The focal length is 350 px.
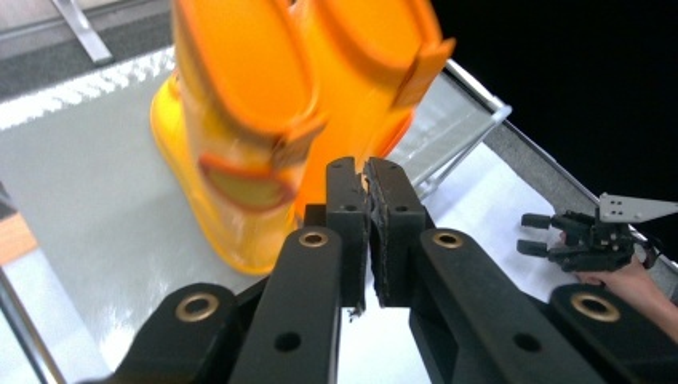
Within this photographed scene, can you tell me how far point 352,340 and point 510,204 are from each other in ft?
1.186

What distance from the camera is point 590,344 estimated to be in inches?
2.06

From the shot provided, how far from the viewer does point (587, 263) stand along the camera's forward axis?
18.57 inches

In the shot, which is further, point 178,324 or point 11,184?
point 11,184

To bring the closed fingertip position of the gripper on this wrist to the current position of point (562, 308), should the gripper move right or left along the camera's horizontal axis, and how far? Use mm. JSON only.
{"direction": "right", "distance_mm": 33}

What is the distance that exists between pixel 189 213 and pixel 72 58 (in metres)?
1.932

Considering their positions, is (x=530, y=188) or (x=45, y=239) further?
(x=530, y=188)

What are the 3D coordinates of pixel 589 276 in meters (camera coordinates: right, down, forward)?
(0.365, 0.122, 0.503)

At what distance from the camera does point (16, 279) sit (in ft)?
1.227

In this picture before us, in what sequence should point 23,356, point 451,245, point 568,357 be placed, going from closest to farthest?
point 568,357 → point 451,245 → point 23,356

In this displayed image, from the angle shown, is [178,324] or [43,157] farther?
[43,157]

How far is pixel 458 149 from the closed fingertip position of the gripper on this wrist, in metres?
0.287

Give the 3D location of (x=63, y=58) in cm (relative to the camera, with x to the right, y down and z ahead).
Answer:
(-133.2, -64.6, 166.1)

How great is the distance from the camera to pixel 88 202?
0.914 ft

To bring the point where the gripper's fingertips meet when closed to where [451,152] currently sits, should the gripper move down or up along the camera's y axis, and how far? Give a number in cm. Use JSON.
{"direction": "up", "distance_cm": 3.6}

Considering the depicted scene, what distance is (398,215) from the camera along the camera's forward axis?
8.4cm

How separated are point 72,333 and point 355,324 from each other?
31.5cm

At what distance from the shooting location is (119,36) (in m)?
1.875

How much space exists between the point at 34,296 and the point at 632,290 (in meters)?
0.731

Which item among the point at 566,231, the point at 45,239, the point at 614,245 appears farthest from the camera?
the point at 566,231

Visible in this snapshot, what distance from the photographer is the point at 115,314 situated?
0.805 feet

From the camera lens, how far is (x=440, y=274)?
67 millimetres

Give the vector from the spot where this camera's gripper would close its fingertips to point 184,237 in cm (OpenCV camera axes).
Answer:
(-12.9, 4.1, 17.1)

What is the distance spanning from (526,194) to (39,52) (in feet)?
7.075

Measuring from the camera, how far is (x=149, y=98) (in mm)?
333

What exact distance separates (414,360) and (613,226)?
12.84 inches

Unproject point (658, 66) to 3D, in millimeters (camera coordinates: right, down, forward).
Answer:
(741, -293, 803)
